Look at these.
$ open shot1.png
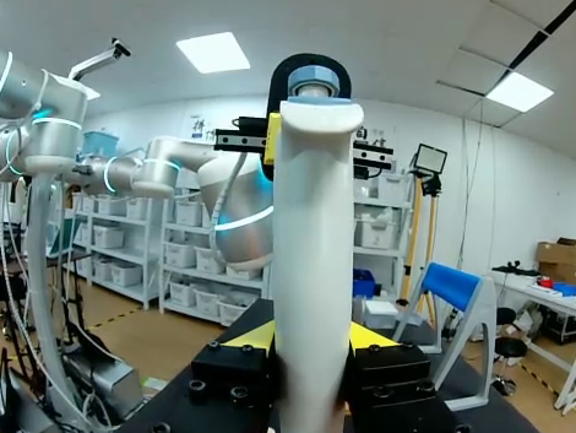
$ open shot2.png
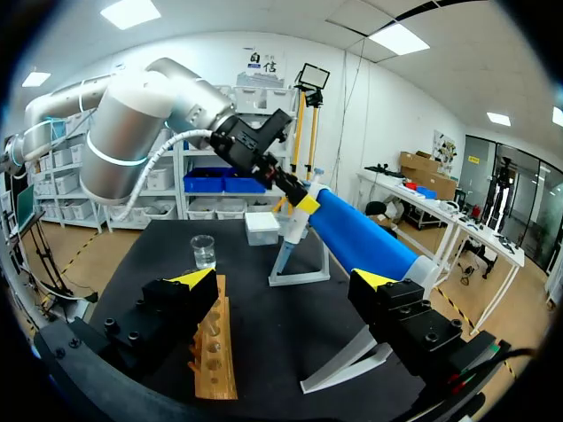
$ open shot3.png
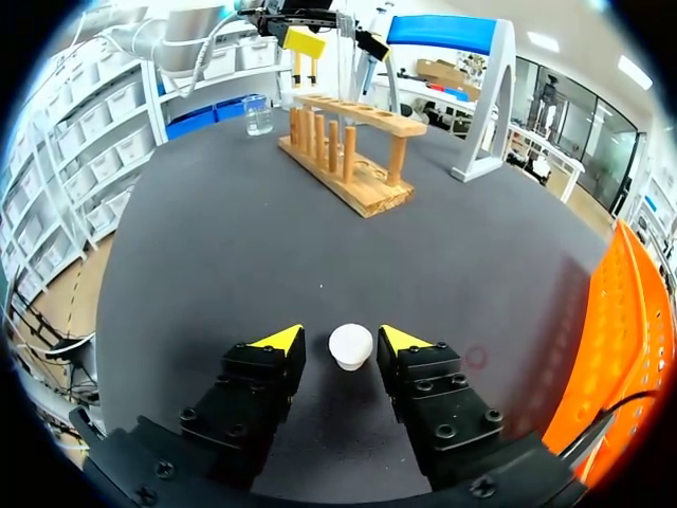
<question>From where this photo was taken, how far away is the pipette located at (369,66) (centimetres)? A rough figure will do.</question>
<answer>32 centimetres</answer>
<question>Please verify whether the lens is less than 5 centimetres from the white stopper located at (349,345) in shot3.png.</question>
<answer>nope</answer>
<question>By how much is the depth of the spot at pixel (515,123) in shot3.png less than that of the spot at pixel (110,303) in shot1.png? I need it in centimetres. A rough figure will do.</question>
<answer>111 centimetres</answer>
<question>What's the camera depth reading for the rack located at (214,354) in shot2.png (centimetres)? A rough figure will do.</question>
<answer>19 centimetres</answer>
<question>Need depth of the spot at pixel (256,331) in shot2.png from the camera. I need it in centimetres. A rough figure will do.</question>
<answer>32 centimetres</answer>
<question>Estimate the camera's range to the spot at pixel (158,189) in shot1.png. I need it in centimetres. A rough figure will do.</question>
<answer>70 centimetres</answer>
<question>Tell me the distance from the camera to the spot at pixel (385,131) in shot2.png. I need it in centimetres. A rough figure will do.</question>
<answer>254 centimetres</answer>
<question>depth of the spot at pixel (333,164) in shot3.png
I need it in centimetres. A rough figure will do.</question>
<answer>23 centimetres</answer>
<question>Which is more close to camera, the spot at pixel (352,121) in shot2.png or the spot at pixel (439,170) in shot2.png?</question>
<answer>the spot at pixel (352,121) in shot2.png</answer>
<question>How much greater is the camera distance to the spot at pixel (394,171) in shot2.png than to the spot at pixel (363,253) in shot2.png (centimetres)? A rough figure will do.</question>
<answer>267 centimetres</answer>
